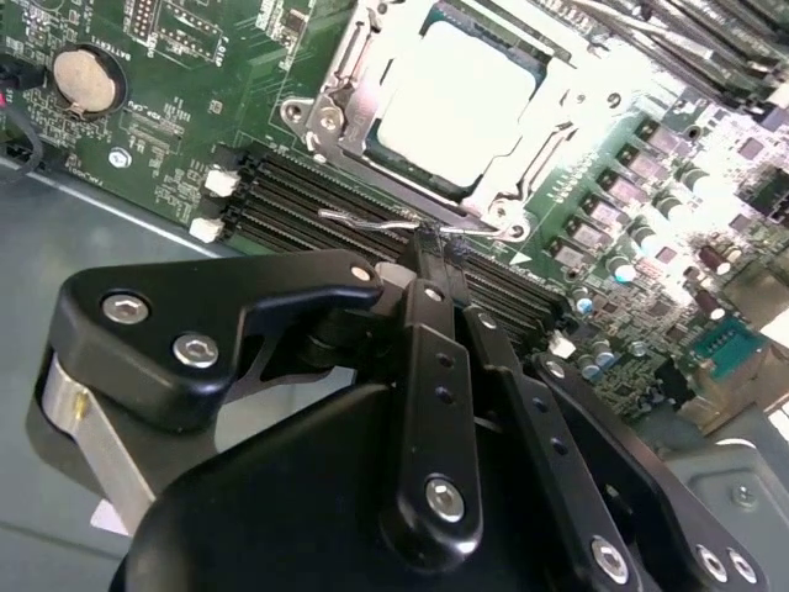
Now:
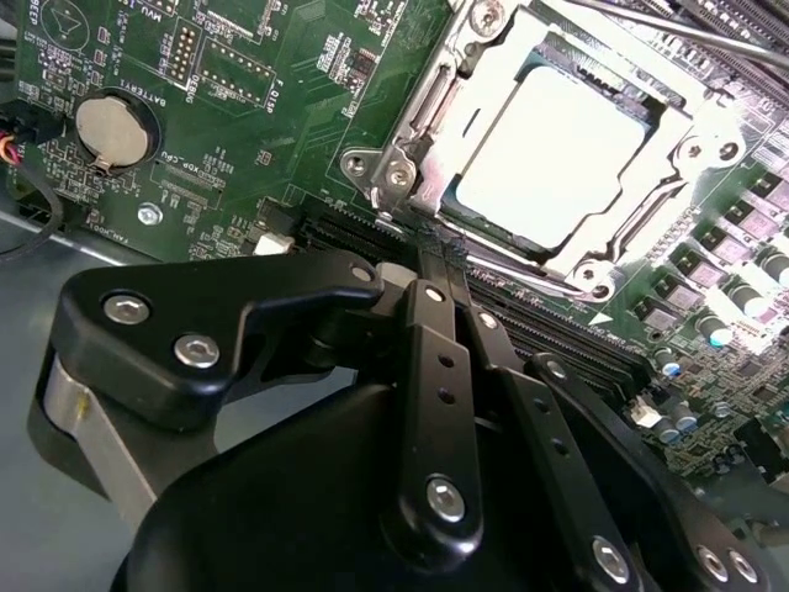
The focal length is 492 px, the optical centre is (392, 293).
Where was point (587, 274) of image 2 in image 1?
[499, 212]
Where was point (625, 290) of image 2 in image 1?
[540, 231]
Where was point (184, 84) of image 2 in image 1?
[145, 40]
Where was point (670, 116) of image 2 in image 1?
[555, 66]
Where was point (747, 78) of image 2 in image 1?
[622, 35]
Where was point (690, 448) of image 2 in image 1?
[616, 388]
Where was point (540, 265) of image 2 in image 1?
[458, 204]
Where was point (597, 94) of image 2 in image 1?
[491, 47]
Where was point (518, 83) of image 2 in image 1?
[422, 36]
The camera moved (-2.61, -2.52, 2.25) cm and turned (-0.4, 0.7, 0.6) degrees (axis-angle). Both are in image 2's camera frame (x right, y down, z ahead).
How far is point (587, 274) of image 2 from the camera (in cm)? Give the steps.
Match in image 1: (499, 212)
Lens distortion: small
Corrected for the turn = (499, 212) rotated by (0.4, -0.7, -0.6) degrees = (492, 208)
Parallax in x = 492 - 587 = -95 px
Pixels from centre = 492 - 392 = 100 px
Depth = (focal length * move right - pixels from centre * move ahead) / parallax = (492 * (-2.61) - 100 * 2.25) / (-95) = (-1284.12 - 225) / (-95) = -1509.12 / (-95) = 15.9 cm
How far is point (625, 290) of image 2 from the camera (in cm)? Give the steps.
Match in image 1: (540, 231)
Lens distortion: small
Corrected for the turn = (540, 231) rotated by (0.4, -0.7, -0.6) degrees = (533, 226)
Parallax in x = 533 - 625 = -92 px
Pixels from centre = 533 - 392 = 141 px
Depth = (focal length * move right - pixels from centre * move ahead) / parallax = (492 * (-2.61) - 141 * 2.25) / (-92) = (-1284.12 - 317.25) / (-92) = -1601.37 / (-92) = 17.4 cm
